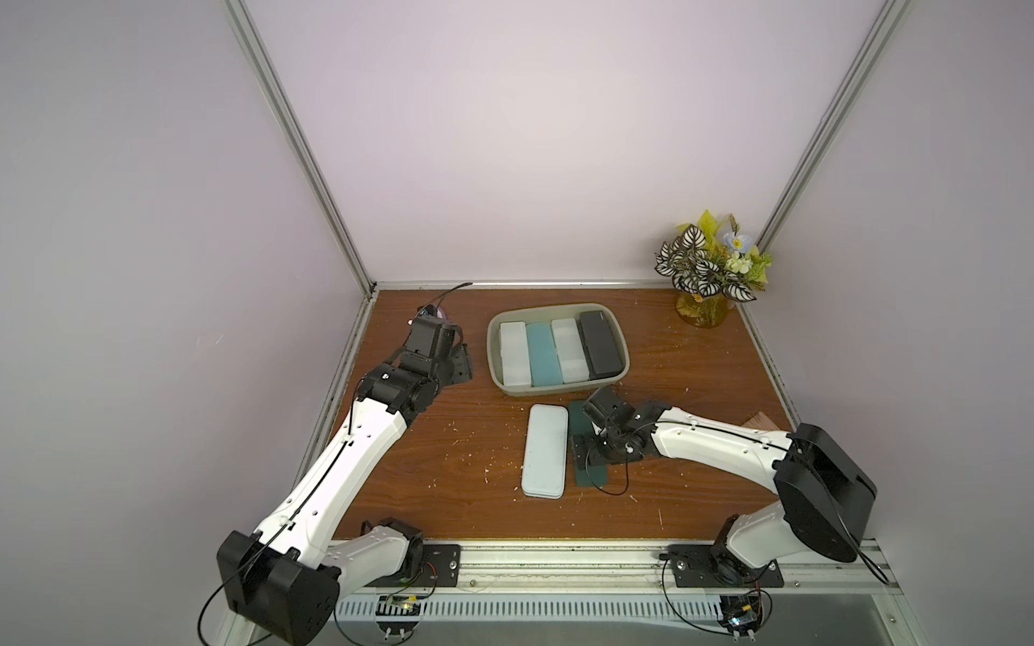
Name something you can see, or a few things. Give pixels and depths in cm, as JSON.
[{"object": "grey-green plastic storage box", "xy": [568, 346], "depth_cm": 105.6}, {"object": "teal ribbed pencil case", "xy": [544, 362], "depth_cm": 103.5}, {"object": "pale blue white pencil case", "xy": [546, 430], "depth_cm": 90.3}, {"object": "dark grey pencil case", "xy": [603, 356], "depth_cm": 101.0}]
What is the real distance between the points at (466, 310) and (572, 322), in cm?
31.5
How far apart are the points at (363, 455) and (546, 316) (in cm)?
72.2
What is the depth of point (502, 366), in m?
0.99
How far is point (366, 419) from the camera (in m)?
0.48
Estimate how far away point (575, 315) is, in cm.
110.6
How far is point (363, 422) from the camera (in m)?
0.48
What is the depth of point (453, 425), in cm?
94.4
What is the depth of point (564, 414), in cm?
92.6
